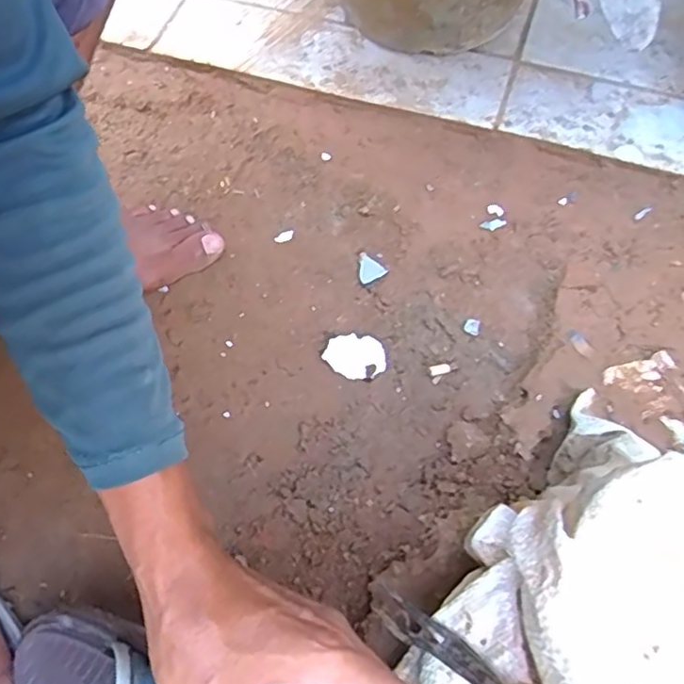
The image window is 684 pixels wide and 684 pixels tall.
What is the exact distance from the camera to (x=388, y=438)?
0.525 m

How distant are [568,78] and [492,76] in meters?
0.079

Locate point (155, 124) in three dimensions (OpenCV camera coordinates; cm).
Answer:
(-20.3, -23.7, 66.2)

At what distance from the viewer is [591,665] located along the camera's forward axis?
0.281m

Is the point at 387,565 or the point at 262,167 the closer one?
the point at 387,565

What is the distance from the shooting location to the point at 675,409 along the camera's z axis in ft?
1.743

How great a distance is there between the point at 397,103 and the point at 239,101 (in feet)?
0.566

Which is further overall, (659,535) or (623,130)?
(623,130)

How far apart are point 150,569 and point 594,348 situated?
407 millimetres

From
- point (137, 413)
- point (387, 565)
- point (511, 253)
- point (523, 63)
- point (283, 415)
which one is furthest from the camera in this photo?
point (523, 63)

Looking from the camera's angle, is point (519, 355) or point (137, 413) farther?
point (519, 355)

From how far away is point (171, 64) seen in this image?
678 millimetres

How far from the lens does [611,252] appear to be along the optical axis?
0.589 metres

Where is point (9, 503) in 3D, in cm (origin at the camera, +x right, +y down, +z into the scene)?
(-24.9, 12.0, 47.3)

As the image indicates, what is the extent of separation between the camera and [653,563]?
307mm

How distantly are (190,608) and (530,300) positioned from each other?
0.405 meters

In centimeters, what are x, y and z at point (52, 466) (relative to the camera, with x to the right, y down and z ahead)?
(-22.4, 9.6, 48.7)

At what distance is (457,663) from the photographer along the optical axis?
1.192 ft

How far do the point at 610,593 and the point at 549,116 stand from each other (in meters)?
0.483

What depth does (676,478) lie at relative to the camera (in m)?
0.328

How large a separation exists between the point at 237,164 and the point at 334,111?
0.121m

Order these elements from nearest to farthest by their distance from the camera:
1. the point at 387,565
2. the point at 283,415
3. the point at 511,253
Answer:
1. the point at 387,565
2. the point at 283,415
3. the point at 511,253

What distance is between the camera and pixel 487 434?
52.4 cm
